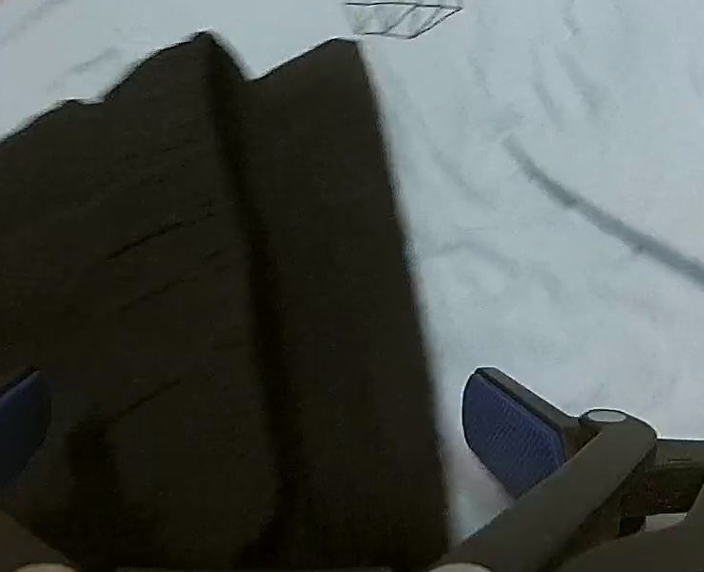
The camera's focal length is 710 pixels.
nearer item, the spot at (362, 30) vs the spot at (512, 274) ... spot at (512, 274)
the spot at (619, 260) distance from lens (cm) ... 17.2
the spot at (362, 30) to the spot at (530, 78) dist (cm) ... 7.1
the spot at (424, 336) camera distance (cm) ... 18.6
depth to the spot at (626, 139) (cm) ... 18.2
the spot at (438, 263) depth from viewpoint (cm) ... 19.4
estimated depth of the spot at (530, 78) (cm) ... 20.6
